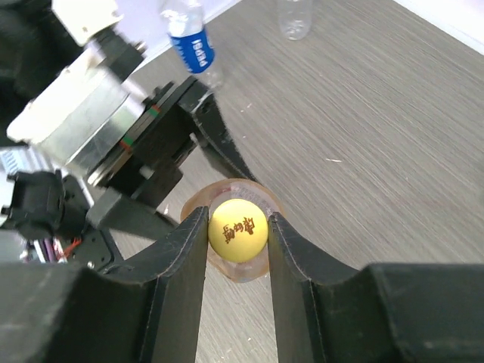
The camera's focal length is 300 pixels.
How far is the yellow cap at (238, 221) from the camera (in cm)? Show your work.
True size ≈ 2.9 cm
Edge pixels: (238, 199), (238, 262)
Apparent size = 262 − 199 = 63 px
Depth = focal length × true size ÷ apparent size = 300 × 2.9 ÷ 63 = 13.8 cm
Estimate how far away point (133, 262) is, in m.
0.081
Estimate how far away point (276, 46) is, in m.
0.592
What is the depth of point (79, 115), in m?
0.114
